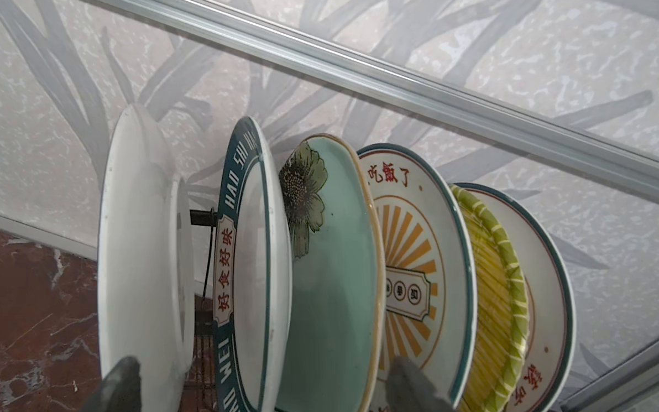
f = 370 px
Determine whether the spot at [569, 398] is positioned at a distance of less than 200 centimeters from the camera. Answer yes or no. Yes.
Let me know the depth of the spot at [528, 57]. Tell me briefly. Estimated at 39.8 centimeters.
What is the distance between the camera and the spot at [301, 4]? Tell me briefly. Roughly 35.7 centimeters from the viewpoint.
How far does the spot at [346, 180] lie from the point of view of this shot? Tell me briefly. The depth is 23.7 centimeters.
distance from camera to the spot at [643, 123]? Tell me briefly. It's roughly 44.6 centimeters from the lens.
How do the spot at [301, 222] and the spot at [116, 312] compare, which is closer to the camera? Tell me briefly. Closer: the spot at [116, 312]
